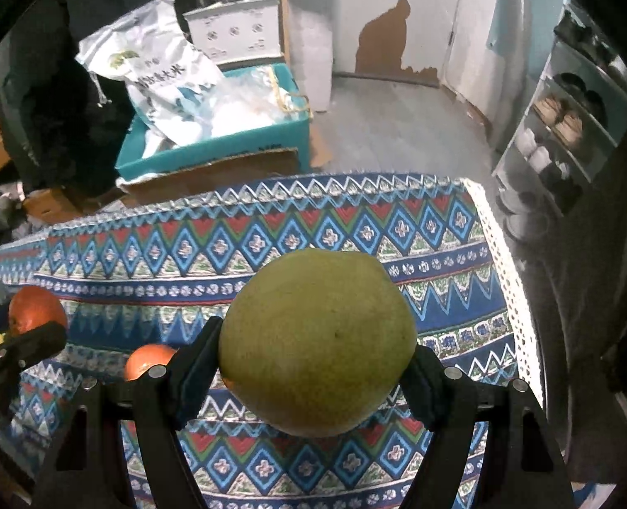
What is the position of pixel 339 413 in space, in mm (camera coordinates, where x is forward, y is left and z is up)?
(73, -9, -53)

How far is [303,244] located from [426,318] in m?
0.136

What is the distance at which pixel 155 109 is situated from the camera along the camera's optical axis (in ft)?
1.178

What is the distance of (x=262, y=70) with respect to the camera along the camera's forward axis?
0.308 metres

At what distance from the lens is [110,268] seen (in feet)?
0.741

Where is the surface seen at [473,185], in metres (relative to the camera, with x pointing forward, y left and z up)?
(0.263, -0.197, 0.084)

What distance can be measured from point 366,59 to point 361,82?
16.1cm

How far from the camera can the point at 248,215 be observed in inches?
9.78

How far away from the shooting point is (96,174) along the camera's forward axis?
56.1 centimetres

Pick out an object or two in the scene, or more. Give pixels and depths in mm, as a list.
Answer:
- big green pear [319, 340]: 71 mm

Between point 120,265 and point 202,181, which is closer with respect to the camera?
point 120,265

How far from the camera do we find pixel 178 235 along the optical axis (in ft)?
0.768

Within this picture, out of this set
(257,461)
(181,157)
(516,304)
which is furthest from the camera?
(181,157)

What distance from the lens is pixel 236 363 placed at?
81 mm

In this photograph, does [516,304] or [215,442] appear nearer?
[215,442]

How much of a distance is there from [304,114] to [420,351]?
1.308ft

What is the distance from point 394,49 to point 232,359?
1.657 metres

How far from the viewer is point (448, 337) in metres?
0.200
